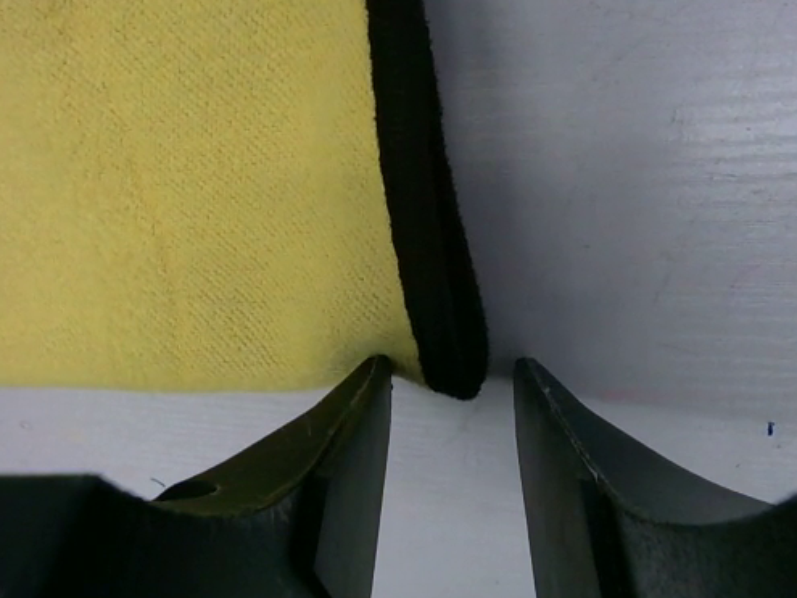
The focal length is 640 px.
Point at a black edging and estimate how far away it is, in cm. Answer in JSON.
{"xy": [435, 266], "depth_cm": 13.2}
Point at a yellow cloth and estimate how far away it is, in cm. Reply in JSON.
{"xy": [160, 207], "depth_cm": 14.7}
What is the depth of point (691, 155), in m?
0.117
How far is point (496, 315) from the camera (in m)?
0.142
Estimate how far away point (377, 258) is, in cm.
14.1
